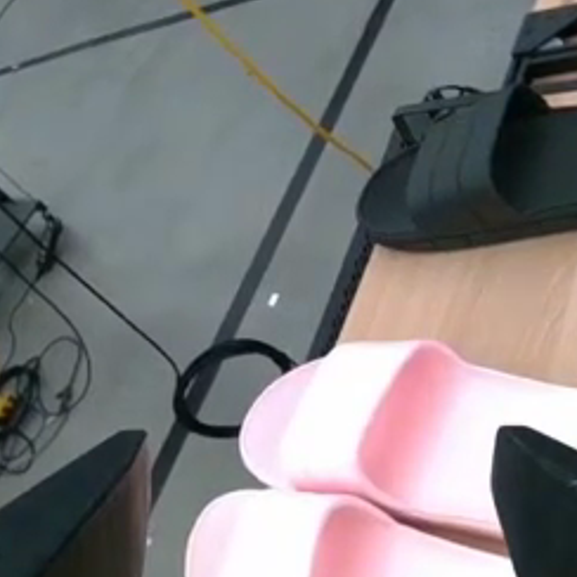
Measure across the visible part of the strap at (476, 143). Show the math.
Physical size: about 10.1 cm
Edge pixels: (450, 233), (491, 93)
Size in the image = sqrt((491 - 450)^2 + (233 - 93)^2) = 146 px
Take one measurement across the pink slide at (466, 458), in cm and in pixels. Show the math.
Physical size: about 8.9 cm
Edge pixels: (450, 527), (488, 370)
Size in the image = sqrt((488 - 450)^2 + (527 - 370)^2) = 162 px
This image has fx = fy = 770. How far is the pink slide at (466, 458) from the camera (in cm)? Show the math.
Distance from the camera = focal length * physical size / size in the image = 770 * 8.9 / 162 = 42.3 cm
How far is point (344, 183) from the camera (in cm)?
220.4
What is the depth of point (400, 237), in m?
0.53
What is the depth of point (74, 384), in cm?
242.2
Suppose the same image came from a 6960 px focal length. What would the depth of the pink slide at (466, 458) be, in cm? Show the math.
Distance from the camera = focal length * physical size / size in the image = 6960 * 8.9 / 162 = 382.4 cm
